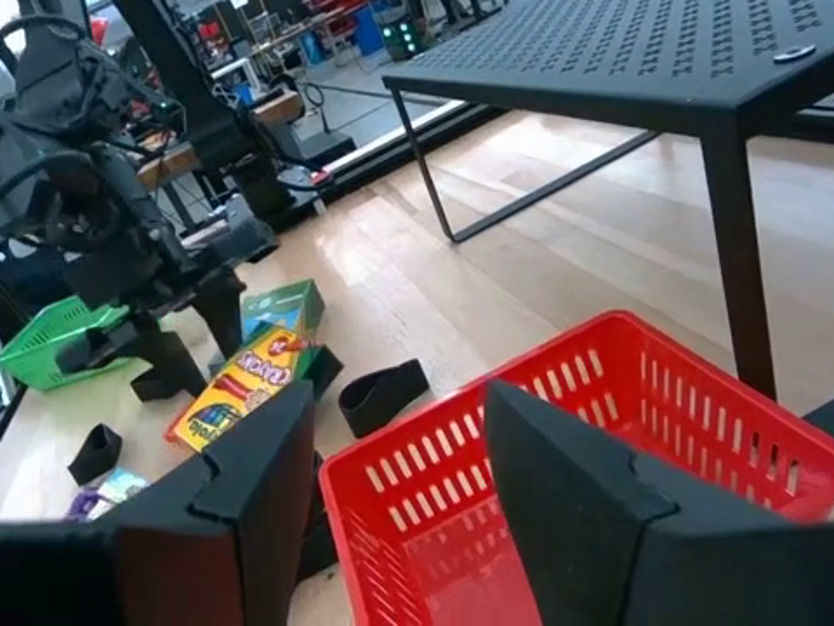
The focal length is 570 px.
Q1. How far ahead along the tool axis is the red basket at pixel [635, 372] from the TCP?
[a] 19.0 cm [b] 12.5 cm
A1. b

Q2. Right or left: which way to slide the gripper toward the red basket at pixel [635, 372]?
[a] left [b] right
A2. b

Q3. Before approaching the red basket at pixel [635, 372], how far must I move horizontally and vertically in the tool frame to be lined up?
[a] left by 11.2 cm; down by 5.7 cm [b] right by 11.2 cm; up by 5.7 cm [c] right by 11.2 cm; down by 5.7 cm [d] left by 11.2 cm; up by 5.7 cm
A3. c

